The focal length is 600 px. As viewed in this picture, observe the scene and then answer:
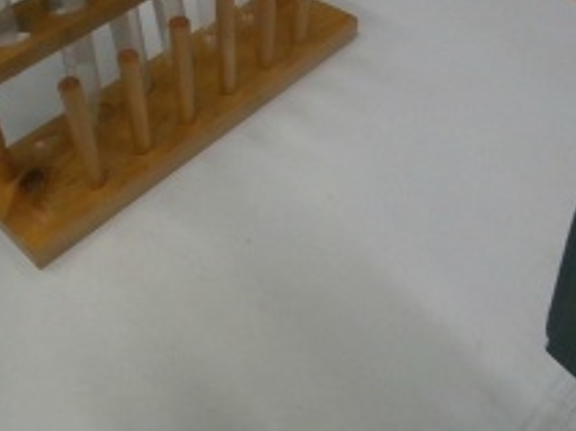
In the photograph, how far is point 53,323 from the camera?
0.792 feet

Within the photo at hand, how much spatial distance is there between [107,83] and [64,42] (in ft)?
0.354

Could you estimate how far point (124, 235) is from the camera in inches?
10.73

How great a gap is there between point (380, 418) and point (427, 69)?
21.4cm

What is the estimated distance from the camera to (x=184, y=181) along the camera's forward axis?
297mm

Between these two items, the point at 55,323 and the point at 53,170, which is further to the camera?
the point at 53,170

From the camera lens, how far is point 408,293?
0.261 meters

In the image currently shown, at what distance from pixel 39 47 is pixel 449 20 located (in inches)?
10.49

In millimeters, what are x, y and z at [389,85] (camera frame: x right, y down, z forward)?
(56, -75, 349)

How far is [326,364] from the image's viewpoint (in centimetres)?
23.8

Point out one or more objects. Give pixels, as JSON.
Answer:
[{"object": "rack", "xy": [167, 69]}]

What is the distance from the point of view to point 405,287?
10.31 inches

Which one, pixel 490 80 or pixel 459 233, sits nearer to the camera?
pixel 459 233

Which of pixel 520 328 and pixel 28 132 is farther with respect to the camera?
pixel 28 132

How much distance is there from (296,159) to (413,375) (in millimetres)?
122

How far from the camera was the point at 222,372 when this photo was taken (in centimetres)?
23.3

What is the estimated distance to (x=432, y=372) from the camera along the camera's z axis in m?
0.238

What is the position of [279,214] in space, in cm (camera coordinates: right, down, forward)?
(-0.5, -0.1, 28.5)
